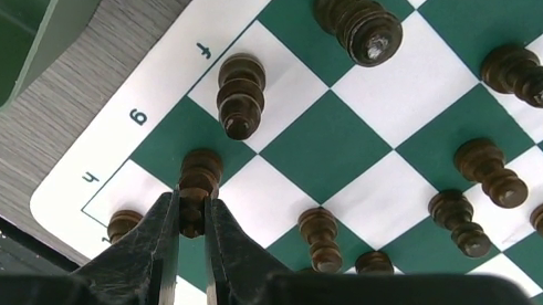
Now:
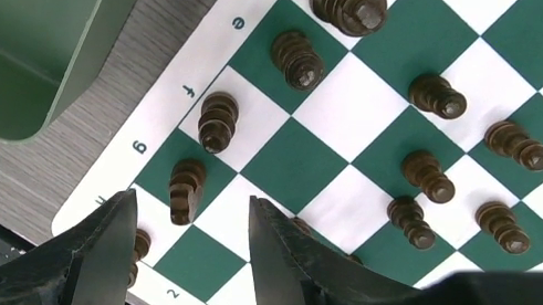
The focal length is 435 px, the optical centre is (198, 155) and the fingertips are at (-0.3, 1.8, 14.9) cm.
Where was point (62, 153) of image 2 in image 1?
[42, 119]
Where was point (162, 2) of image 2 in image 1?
out of view
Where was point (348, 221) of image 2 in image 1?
[381, 215]
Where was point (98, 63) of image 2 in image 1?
[88, 9]
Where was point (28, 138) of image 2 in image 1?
out of view
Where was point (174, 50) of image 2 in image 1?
out of view
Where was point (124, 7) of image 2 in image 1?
out of view
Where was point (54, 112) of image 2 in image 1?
[26, 79]
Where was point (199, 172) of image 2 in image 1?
[216, 156]
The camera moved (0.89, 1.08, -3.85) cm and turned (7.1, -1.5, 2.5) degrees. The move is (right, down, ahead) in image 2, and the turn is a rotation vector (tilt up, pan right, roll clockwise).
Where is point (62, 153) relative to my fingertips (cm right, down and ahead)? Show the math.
In image 1: (42, 119)
Lens distortion: small
Without the rotation = (42, 119) rotated by (-7.1, 1.5, -2.5) degrees = (55, 180)
Shift in y = 180 - 153 = 27 px
Pixels from centre = 180 - 155 = 25 px
Depth = (focal length * move down - pixels from centre * move ahead) / shift = (435 * 1.08 - 25 * (-3.85)) / 27 = (469.8 - (-96.25)) / 27 = 566.05 / 27 = 21.0 cm
Right of the camera = (x - centre x) * depth / focal length = (62 - 198) * 21.0 / 435 = -6.6 cm
Down from the camera = (y - centre y) * depth / focal length = (153 - 155) * 21.0 / 435 = -0.1 cm
Offset = (right, down, depth) - fingertips = (-6.6, -0.1, 21.0) - (-0.3, 1.8, 14.9) = (-6.3, -1.9, 6.1) cm
If I closed now, would that point be between the fingertips? no
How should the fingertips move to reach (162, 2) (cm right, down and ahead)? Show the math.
In image 1: out of view, so can't triangulate
Depth ~ 18.0 cm
Right of the camera = (x - centre x) * depth / focal length = (162 - 198) * 18.0 / 435 = -1.5 cm
Down from the camera = (y - centre y) * depth / focal length = (2 - 155) * 18.0 / 435 = -6.3 cm
Offset = (right, down, depth) - fingertips = (-1.5, -6.3, 18.0) - (-0.3, 1.8, 14.9) = (-1.2, -8.1, 3.1) cm
If I closed now, would that point be between the fingertips? no
